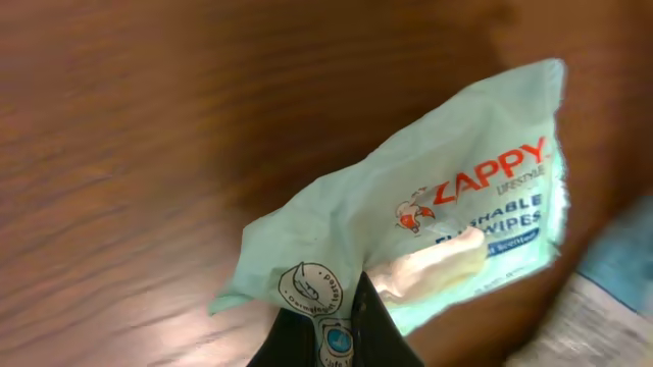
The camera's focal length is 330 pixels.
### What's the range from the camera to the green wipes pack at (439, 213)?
0.105 metres

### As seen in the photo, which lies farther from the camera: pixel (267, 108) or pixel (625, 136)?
pixel (625, 136)

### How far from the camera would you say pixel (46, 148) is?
0.101 metres

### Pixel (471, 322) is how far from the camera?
0.138 metres

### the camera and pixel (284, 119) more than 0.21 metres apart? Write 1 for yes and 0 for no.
0

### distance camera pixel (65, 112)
0.100 metres

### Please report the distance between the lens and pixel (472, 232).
0.107 metres

